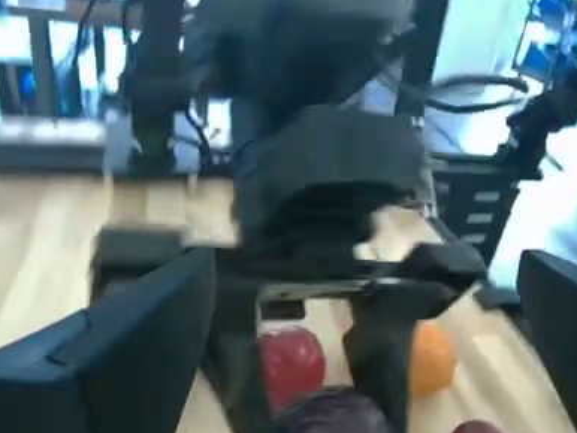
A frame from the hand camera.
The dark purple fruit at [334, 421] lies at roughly 19.3 centimeters from the camera.
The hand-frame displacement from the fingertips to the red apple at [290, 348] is 4.2 centimeters left, 18.1 centimeters down and 20.2 centimeters forward.
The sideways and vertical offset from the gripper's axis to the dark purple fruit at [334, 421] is 1.0 centimeters left and 9.9 centimeters down.
